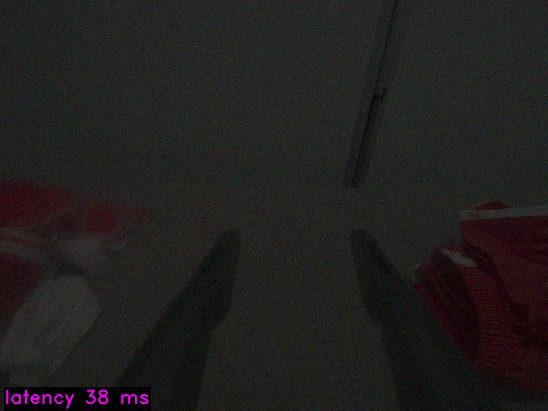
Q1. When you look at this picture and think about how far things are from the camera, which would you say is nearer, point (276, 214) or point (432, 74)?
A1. point (276, 214)

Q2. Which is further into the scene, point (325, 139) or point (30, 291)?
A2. point (325, 139)

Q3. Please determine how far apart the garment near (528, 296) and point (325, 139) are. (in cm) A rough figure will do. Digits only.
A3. 58

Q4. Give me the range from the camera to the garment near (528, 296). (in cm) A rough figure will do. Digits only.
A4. 19

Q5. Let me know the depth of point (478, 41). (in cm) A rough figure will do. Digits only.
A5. 61

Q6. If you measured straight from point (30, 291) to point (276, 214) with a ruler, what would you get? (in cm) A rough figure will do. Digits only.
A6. 24

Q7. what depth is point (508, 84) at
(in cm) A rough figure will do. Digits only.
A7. 67

